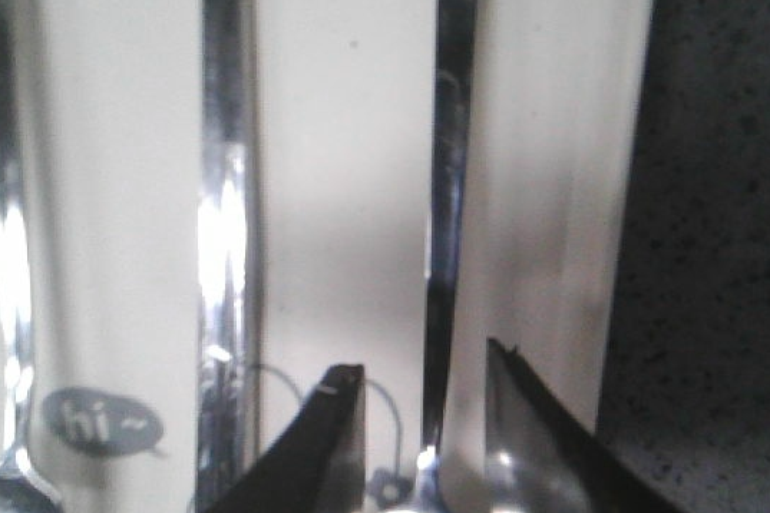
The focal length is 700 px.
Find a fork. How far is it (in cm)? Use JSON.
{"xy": [16, 503], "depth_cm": 16.3}
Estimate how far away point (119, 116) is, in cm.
15.2
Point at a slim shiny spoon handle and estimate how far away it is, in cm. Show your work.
Location: (227, 224)
Edge pixels: (200, 202), (255, 203)
Size in the image = √((255 - 200)² + (203 - 202)²) = 55 px
Real size ≈ 1.2 cm
Depth = focal length · real size / size in the image = 700 · 1.2 / 55 = 15.3 cm
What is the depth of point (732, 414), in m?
0.143
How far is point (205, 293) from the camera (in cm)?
15.8
